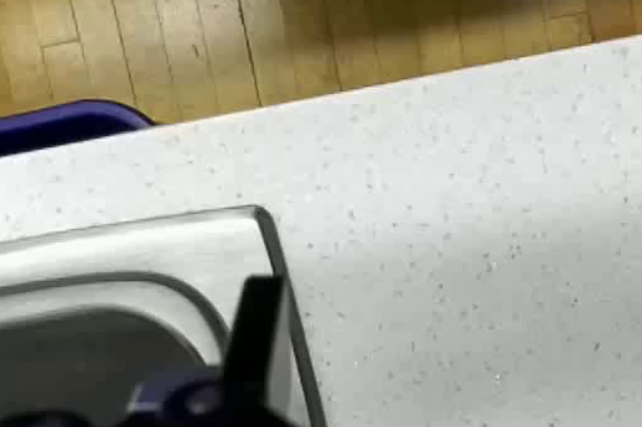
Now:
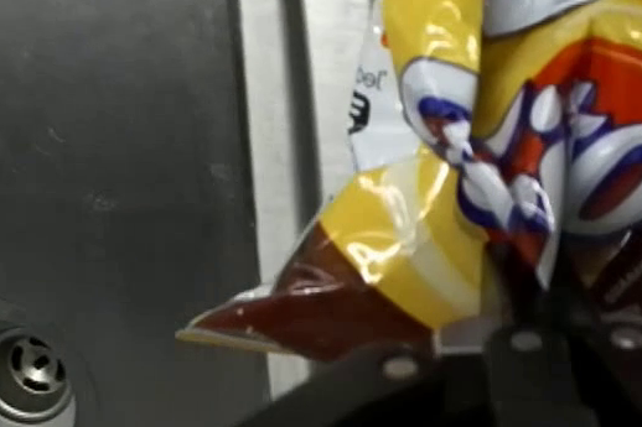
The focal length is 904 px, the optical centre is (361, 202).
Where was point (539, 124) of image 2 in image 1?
out of view
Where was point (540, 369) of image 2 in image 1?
on the gripper
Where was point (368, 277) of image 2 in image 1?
out of view
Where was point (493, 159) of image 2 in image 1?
out of view
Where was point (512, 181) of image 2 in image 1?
out of view
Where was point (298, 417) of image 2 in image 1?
on the gripper
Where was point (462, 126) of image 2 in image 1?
out of view
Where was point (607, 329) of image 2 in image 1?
on the gripper
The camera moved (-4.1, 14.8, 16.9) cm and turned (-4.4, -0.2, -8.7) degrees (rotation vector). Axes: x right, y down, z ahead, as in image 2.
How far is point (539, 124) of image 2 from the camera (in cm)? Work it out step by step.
Match in image 1: out of view, so can't triangulate
Estimated depth ≈ 14.9 cm
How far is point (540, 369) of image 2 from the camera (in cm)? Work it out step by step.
Match in image 1: it moves with the camera, so can't triangulate
Estimated depth ≈ 11.8 cm
